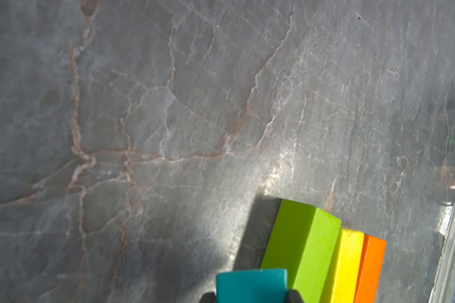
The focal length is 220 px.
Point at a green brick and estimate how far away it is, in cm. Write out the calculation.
Pixel: (305, 231)
Endpoints: (267, 248), (329, 265)
Apparent size = sqrt((329 - 267)^2 + (265 - 248)^2) = 64 px
Actual size: about 3.9 cm
Distance from the camera = focal length * actual size / apparent size = 220 * 3.9 / 64 = 13.4 cm
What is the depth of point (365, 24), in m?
0.187
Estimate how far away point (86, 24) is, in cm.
8.7
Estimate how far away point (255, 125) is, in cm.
13.4
